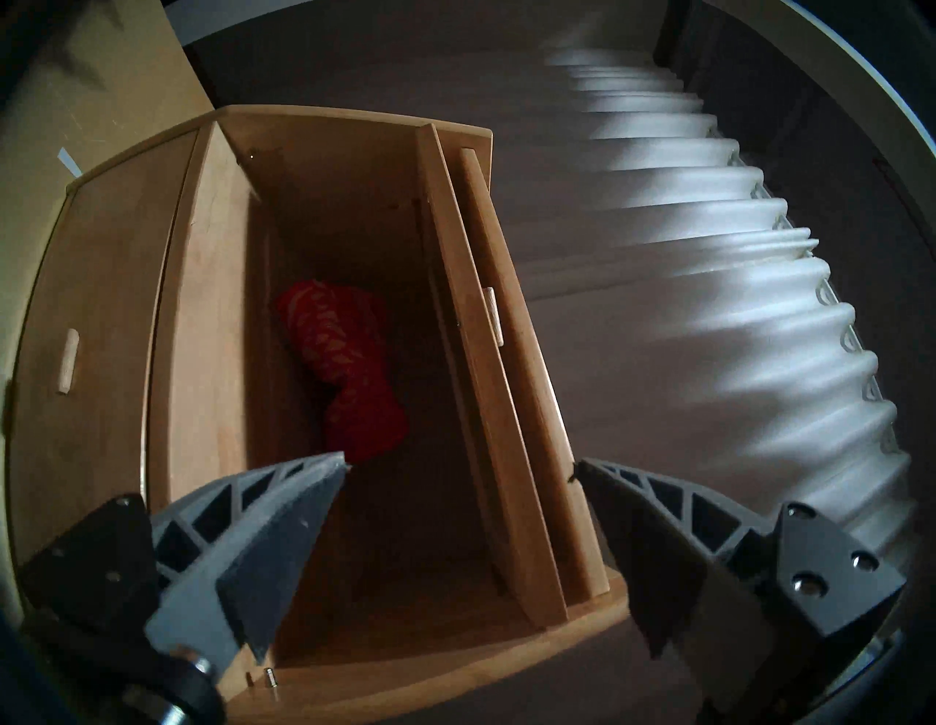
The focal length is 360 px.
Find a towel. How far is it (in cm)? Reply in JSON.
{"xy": [344, 365], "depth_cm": 29.3}
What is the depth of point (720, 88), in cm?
236.1
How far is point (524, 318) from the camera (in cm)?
25.8
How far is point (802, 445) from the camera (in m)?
1.11
